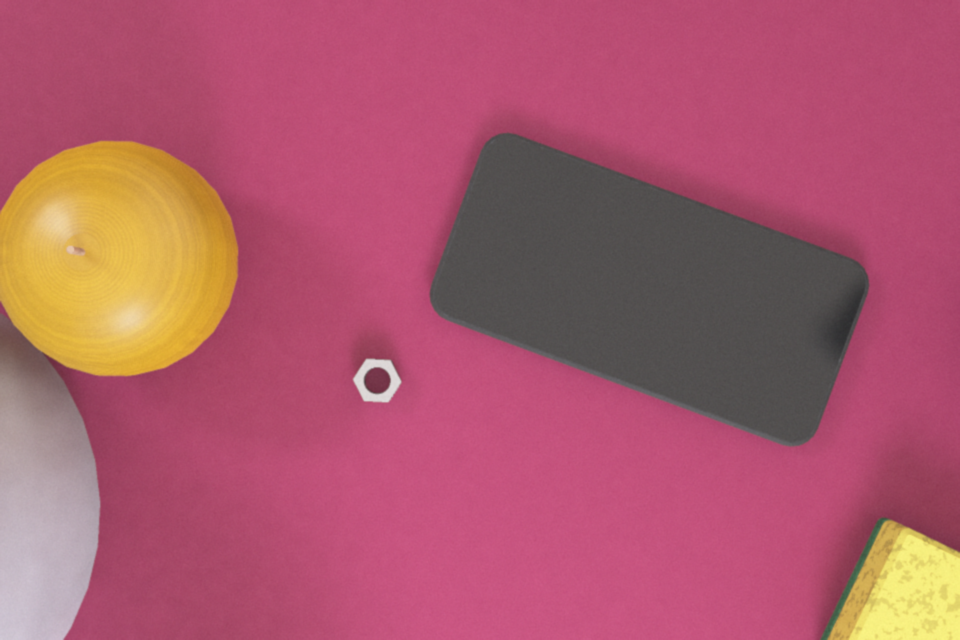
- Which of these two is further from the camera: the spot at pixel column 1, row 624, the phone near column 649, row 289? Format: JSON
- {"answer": "phone near column 649, row 289"}
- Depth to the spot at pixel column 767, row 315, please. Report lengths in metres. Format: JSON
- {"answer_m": 0.447}
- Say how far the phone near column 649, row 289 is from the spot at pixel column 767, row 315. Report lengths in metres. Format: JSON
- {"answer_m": 0.047}
